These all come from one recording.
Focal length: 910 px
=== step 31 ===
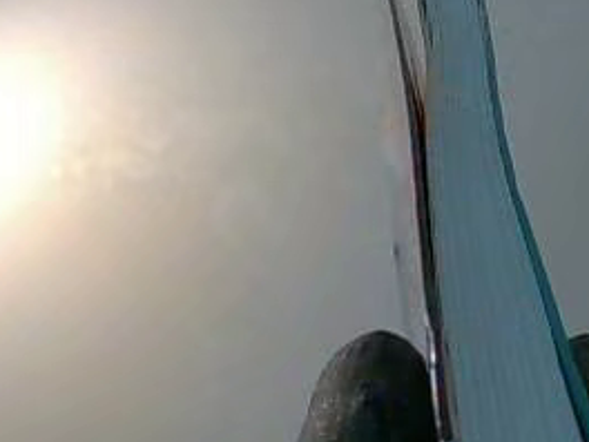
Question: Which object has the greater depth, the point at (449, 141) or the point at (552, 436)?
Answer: the point at (449, 141)

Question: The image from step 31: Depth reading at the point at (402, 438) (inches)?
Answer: 2.9 in

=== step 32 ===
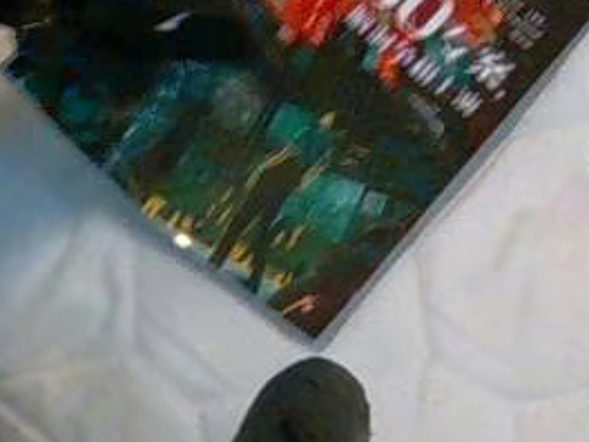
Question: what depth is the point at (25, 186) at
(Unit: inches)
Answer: 14.2 in

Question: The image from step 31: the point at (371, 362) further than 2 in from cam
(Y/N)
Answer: Y

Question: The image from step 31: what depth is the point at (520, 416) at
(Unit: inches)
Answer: 2.6 in

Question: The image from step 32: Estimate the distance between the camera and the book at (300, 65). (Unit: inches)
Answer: 13.5 in

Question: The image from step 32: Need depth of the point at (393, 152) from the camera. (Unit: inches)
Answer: 12.9 in

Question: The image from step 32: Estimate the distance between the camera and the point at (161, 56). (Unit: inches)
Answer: 13.3 in

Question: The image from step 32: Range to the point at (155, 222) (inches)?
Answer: 13.0 in

